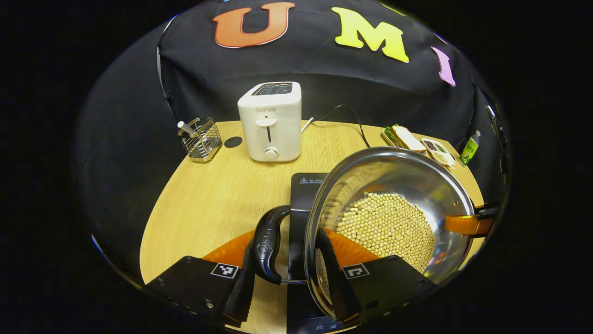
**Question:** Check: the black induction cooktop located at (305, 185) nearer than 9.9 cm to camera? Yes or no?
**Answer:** no

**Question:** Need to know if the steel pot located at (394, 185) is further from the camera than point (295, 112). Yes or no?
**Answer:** no

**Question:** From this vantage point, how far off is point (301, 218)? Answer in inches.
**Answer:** 7.2 in

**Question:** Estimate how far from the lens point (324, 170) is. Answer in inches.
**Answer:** 12.3 in

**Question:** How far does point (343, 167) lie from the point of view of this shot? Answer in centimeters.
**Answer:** 15.5 cm

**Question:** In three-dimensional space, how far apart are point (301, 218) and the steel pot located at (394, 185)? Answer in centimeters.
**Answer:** 15.7 cm

